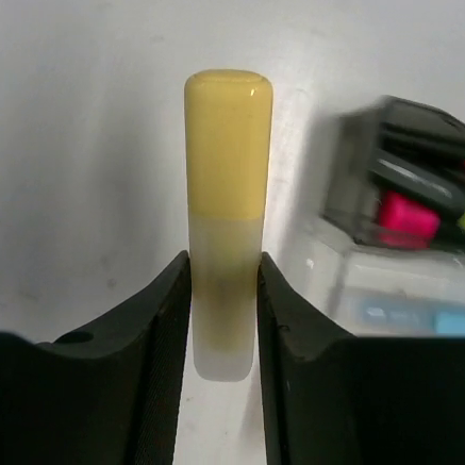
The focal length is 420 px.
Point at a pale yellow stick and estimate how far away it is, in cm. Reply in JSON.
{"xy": [229, 102], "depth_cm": 11.7}
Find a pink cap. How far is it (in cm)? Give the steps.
Location: (402, 215)
Endpoints: (378, 213), (433, 235)
Apparent size = √((433 - 378)² + (235 - 213)²) = 59 px
Actual size ≈ 3.9 cm
Depth = focal length · actual size / apparent size = 420 · 3.9 / 59 = 27.8 cm
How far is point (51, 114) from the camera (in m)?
0.251
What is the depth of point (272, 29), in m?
0.262
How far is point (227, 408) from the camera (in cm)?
29.9
